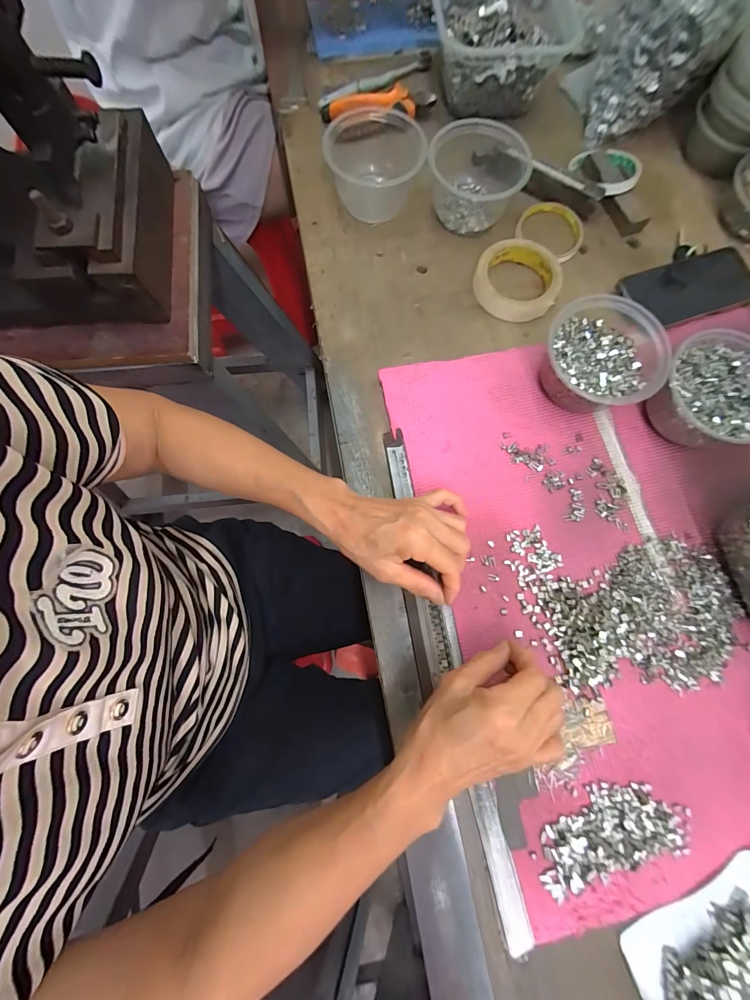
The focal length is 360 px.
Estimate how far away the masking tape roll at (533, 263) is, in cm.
42.7
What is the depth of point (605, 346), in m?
0.344
